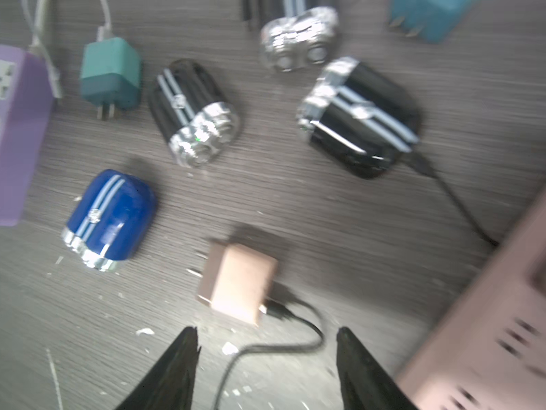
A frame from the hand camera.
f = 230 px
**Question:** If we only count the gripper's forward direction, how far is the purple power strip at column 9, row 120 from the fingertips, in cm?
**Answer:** About 15.5cm

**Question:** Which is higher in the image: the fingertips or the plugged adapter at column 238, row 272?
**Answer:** The plugged adapter at column 238, row 272

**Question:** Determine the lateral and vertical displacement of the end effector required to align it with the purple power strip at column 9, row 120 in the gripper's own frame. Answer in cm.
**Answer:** 24.4cm to the left / 6.0cm up

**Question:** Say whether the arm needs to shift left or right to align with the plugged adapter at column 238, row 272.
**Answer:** Left

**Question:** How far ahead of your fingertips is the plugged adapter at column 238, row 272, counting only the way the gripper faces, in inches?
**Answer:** About 1.9in

